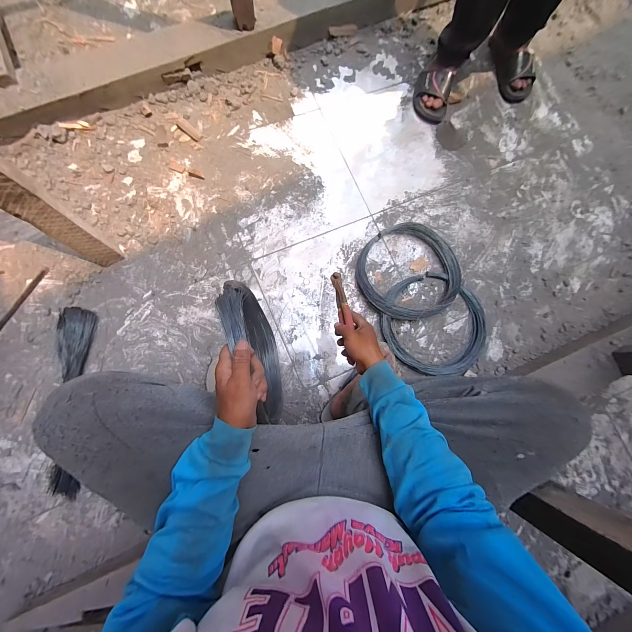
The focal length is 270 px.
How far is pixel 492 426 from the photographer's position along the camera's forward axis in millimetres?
379

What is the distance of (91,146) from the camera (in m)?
0.769

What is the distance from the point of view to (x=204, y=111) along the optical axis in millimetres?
815

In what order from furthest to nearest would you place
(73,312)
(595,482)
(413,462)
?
(595,482) > (73,312) > (413,462)

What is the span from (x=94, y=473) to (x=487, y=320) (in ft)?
2.974

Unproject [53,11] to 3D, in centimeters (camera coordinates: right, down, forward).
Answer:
(-79.1, -91.8, 81.1)

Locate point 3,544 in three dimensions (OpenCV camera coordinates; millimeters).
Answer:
(-715, 522, 615)

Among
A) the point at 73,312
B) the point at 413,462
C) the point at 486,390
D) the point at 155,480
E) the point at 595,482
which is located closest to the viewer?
the point at 155,480

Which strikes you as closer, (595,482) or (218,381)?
(218,381)

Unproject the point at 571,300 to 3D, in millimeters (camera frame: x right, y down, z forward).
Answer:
(773, -46, 815)

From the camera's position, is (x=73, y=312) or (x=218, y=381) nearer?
(x=218, y=381)

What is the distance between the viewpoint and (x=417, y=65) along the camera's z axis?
2.902 feet

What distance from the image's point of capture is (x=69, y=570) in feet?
2.016

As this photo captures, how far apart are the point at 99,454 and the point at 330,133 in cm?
94.8

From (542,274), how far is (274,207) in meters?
0.840

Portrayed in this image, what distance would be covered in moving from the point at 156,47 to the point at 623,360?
1552mm

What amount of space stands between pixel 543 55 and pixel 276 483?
1526 millimetres

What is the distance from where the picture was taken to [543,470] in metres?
0.357

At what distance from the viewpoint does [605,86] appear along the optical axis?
96.4cm

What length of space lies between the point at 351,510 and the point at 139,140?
104.8 cm

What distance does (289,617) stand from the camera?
0.233m

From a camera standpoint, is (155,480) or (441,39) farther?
(441,39)

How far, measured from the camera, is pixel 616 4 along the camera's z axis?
3.218 feet
